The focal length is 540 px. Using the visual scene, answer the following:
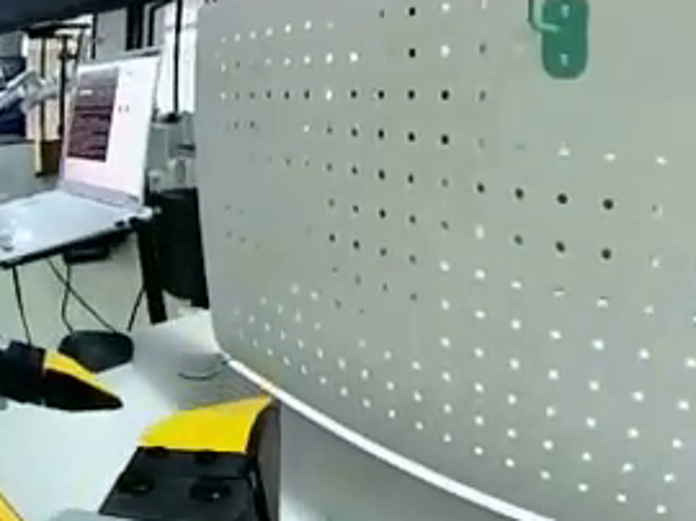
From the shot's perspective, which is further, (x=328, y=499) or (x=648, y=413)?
(x=328, y=499)

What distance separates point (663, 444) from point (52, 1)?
0.97 m

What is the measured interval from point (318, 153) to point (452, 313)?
0.15m

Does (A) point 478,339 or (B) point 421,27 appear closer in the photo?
(B) point 421,27

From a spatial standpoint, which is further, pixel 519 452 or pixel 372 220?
pixel 372 220

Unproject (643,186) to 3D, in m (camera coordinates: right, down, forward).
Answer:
(0.139, -0.032, 0.229)

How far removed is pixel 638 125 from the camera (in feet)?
0.73

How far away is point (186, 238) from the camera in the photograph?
2.60 metres

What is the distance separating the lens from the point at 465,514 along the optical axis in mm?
356

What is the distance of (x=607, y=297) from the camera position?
0.26 m

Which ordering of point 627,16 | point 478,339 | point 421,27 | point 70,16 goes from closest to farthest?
point 627,16, point 421,27, point 478,339, point 70,16

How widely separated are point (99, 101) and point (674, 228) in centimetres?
91.8

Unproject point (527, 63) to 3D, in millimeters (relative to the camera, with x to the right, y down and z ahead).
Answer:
(91, -102, 258)

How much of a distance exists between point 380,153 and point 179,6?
21.612 feet

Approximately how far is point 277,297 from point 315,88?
0.19 metres

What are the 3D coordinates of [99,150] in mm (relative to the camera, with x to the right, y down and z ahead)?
(-438, -162, 861)

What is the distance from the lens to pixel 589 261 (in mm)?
261

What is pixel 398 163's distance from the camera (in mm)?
340

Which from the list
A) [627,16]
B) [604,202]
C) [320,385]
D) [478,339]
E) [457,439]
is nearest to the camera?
[627,16]

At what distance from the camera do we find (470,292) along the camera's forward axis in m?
0.32

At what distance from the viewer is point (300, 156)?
0.41 metres

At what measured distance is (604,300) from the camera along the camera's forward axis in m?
0.26

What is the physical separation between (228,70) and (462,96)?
0.27 m
